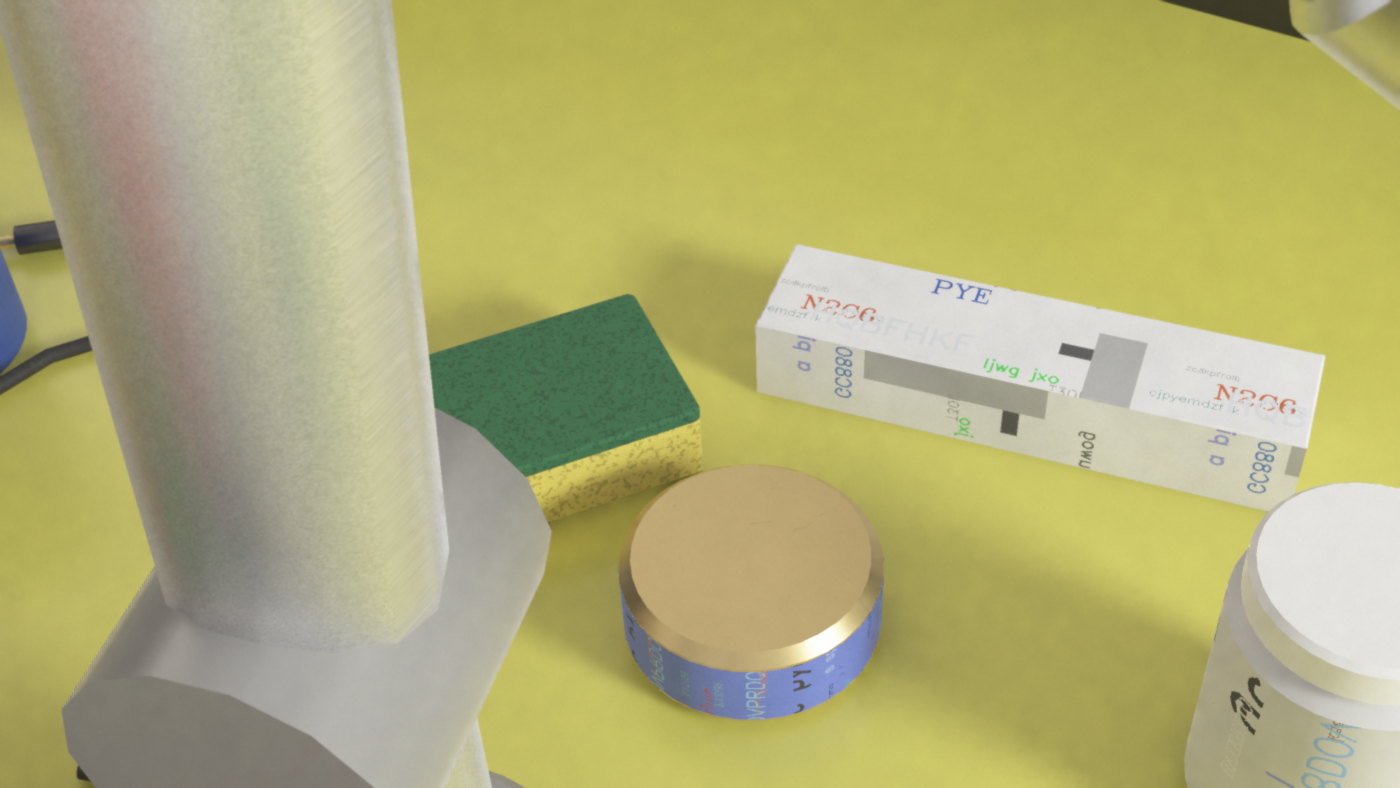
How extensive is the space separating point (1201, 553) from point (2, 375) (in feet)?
1.46

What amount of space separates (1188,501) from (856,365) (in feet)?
0.41

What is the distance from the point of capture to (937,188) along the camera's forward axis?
783 millimetres

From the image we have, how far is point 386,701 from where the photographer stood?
0.39 meters

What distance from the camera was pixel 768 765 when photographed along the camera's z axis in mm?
590

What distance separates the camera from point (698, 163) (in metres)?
0.80

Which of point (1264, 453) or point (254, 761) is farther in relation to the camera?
point (1264, 453)

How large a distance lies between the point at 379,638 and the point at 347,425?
65mm

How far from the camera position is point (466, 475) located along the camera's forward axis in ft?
1.39

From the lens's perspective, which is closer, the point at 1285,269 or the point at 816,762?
the point at 816,762

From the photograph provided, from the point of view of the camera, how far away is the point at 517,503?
43.4 centimetres

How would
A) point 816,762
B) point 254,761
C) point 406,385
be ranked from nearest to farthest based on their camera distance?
point 406,385
point 254,761
point 816,762

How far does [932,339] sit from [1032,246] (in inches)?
4.23

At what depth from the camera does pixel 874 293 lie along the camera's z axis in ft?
2.25

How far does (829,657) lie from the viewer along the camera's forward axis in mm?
585

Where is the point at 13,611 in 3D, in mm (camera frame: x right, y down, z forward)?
(-233, 74, 644)

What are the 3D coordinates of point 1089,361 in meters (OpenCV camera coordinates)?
(0.135, -0.011, 0.659)
